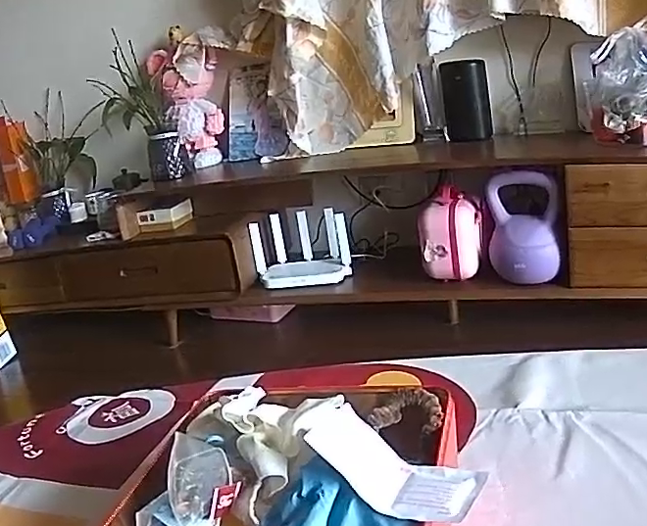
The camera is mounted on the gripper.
**I want to know how far the surface at (x=628, y=5) is from the camera.
A. 0.88 meters
B. 1.57 meters**
B.

**depth of the surface at (x=323, y=420)
A. 0.40 meters
B. 0.72 meters**
A.

**Of the surface at (x=640, y=52) and the surface at (x=5, y=269), which has the smaller depth?
A. the surface at (x=5, y=269)
B. the surface at (x=640, y=52)**
B.

